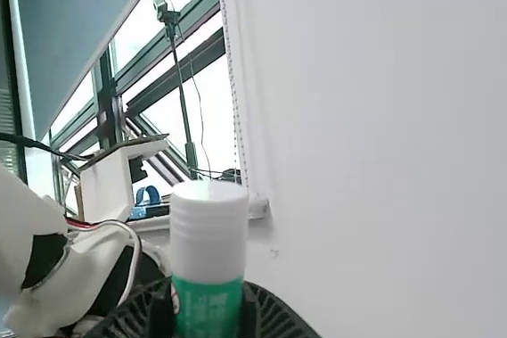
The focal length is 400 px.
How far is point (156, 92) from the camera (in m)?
1.509
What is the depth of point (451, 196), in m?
0.441
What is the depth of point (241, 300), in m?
0.122
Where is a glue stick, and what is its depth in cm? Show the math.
Pixel: (206, 278)
Endpoints: (177, 300), (241, 300)
Apparent size = 241 − 177 = 64 px
Real size ≈ 1.9 cm
Distance from the camera = focal length × real size / apparent size = 400 × 1.9 / 64 = 11.9 cm
